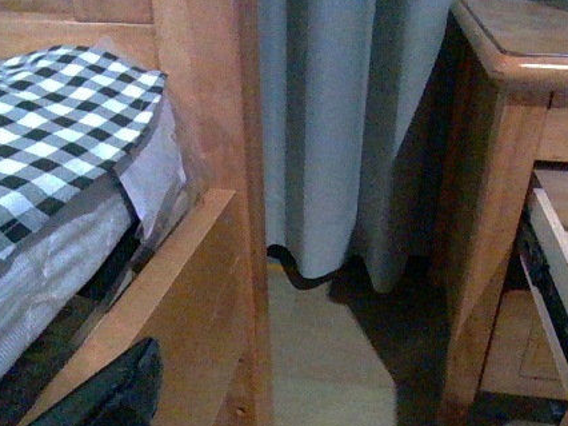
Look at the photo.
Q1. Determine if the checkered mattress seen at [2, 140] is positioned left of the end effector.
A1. Yes.

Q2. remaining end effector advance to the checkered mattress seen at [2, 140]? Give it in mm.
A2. About 172 mm.

